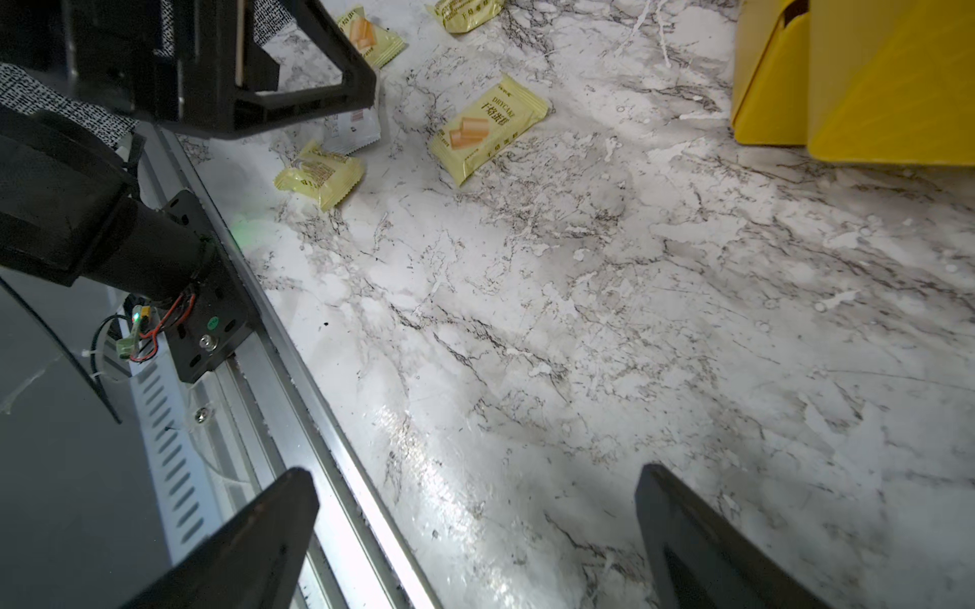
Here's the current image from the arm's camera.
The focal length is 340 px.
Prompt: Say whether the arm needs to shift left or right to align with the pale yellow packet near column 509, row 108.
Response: That's right.

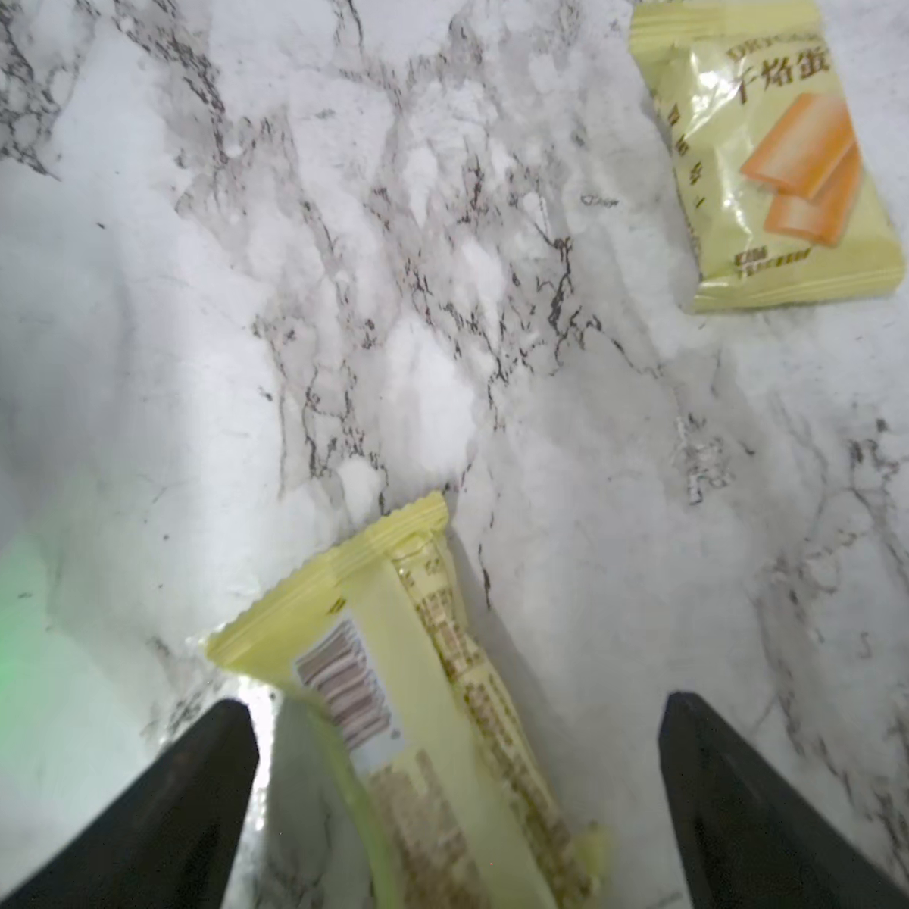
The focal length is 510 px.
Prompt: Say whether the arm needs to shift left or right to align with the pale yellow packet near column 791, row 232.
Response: That's right.

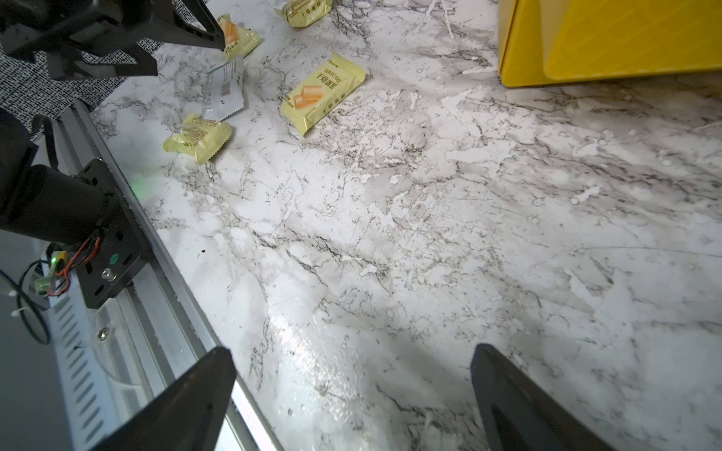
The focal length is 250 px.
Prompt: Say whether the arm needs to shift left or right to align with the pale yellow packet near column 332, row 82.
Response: That's left.

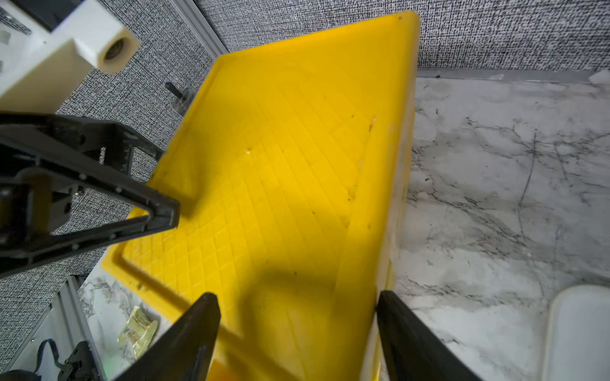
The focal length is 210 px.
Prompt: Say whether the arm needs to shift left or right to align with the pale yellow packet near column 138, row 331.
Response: That's left.

